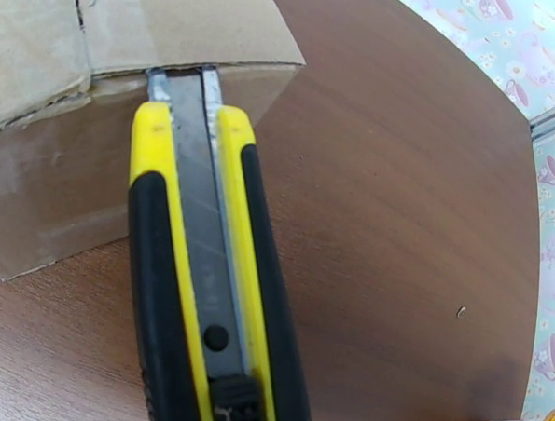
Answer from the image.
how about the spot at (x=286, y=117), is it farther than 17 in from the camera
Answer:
No
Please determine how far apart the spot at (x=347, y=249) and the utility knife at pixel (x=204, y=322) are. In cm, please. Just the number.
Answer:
23.8
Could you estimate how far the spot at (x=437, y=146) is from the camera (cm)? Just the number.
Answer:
39.3
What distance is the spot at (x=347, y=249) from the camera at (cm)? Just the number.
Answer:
29.9
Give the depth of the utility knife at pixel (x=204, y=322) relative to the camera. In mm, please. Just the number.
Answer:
71
